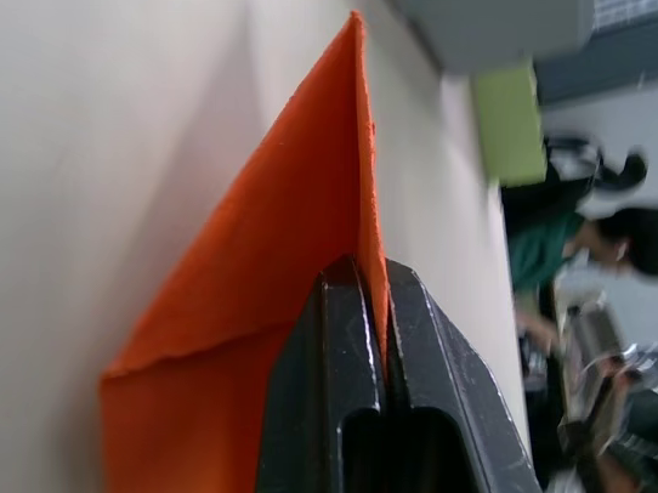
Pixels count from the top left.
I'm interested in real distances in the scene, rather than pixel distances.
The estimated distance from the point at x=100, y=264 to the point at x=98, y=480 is 3 cm.
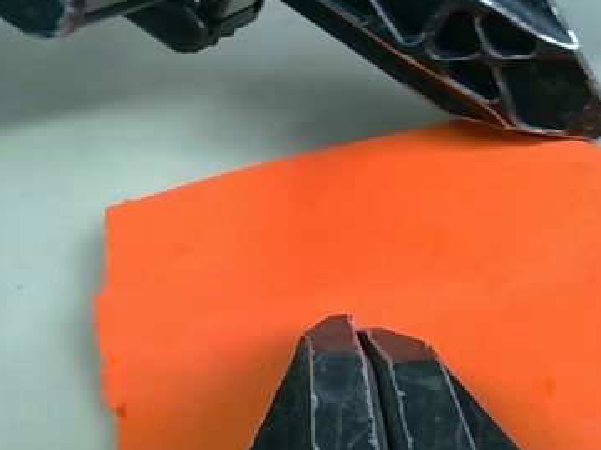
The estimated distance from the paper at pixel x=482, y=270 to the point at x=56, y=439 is 8 cm.
